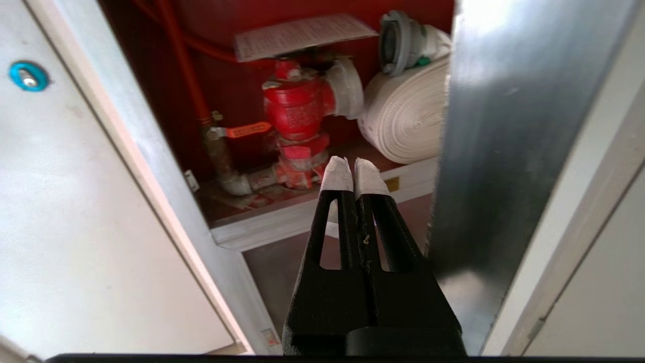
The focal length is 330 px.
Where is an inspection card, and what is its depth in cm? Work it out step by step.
Position in the image: (302, 35)
Edges: (234, 48), (363, 22)
Span in pixels = √((363 - 234)² + (48 - 22)²) = 132 px
True span ≈ 19.6 cm
Depth = focal length · true span / span in pixels = 330 · 19.6 / 132 = 49.0 cm
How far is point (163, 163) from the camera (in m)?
0.466
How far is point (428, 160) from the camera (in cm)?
64.2
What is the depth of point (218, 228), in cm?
57.5
